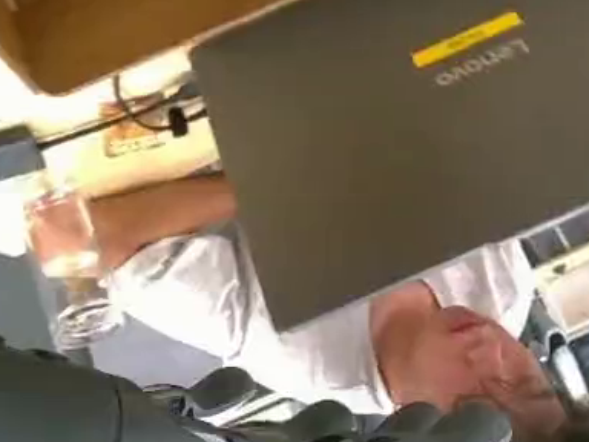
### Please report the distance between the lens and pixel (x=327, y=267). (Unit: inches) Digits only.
15.0

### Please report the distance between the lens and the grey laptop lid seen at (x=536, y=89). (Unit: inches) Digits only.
15.7

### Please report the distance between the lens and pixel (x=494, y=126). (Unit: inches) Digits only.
15.5

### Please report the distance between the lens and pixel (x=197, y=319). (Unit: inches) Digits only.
26.3

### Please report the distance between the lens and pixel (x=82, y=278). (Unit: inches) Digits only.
23.3

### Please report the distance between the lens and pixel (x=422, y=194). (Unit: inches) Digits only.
15.2

